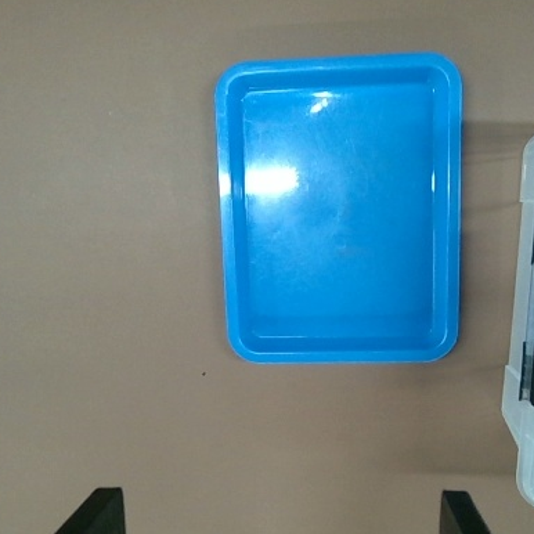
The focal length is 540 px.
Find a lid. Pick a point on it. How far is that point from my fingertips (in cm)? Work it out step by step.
Where the fingertips would meet: at (282, 522), depth ≈ 16.4 cm
Lid: at (341, 147), depth ≈ 60.5 cm
Ahead = object depth - fingertip depth = 60.5 - 16.4 = 44.1 cm
Right of the fingertips ≈ 3.9 cm
Down from the fingertips ≈ -25.7 cm
Straight-line distance = sqrt(ahead^2 + right^2 + down^2) = sqrt(44.1^2 + 3.9^2 + (-25.7)^2) = 51.2 cm
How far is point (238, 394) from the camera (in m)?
0.667
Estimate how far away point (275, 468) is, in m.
0.682
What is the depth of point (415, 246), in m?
0.619
